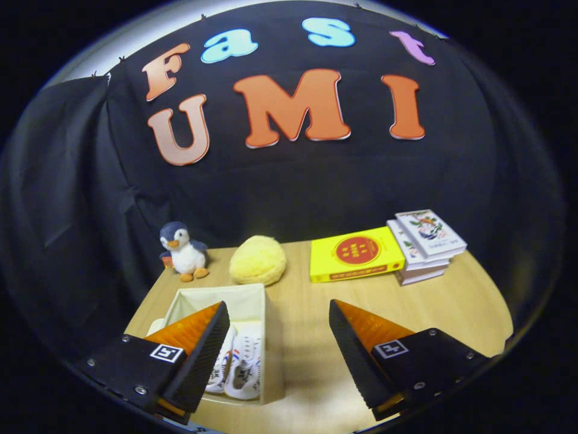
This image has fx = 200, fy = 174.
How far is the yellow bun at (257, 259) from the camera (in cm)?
53.3
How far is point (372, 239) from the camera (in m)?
0.527
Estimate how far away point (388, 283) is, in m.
0.442
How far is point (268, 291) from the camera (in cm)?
51.4
